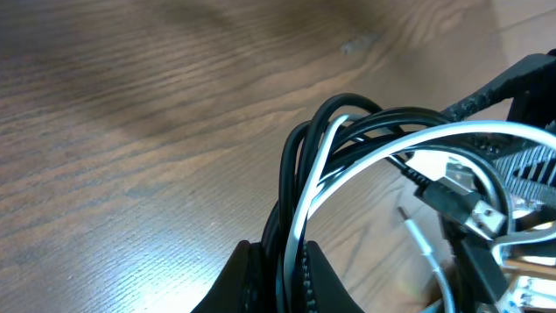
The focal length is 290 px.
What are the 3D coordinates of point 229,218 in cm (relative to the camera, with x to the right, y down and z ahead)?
(-4.8, 6.2, 28.3)

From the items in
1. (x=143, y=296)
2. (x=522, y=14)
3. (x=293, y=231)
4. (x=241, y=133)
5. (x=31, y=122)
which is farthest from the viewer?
(x=522, y=14)

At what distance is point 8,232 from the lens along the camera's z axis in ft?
0.643

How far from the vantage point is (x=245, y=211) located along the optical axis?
29.2 centimetres

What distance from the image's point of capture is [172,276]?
9.88 inches

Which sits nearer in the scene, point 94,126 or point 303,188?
point 303,188

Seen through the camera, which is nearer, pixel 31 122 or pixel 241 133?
pixel 31 122

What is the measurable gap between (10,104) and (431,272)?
565 mm

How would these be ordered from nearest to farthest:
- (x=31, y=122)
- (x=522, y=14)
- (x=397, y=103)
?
(x=31, y=122) → (x=397, y=103) → (x=522, y=14)

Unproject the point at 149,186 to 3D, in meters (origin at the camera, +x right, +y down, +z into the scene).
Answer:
(-0.111, 0.026, 0.245)

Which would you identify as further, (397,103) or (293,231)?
(397,103)

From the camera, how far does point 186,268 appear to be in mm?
258

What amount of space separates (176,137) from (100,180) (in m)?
0.070

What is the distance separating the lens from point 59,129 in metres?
0.214

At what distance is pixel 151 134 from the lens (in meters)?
0.248

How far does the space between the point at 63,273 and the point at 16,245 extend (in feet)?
0.120

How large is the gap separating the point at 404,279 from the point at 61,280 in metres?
0.425

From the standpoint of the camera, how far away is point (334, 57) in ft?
1.221

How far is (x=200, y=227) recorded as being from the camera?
26.7 cm

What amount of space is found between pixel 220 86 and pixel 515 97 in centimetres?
23.6

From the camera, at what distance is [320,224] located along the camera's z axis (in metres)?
0.345

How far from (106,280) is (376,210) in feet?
1.071

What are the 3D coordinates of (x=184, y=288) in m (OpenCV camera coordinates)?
(-0.085, 0.119, 0.256)
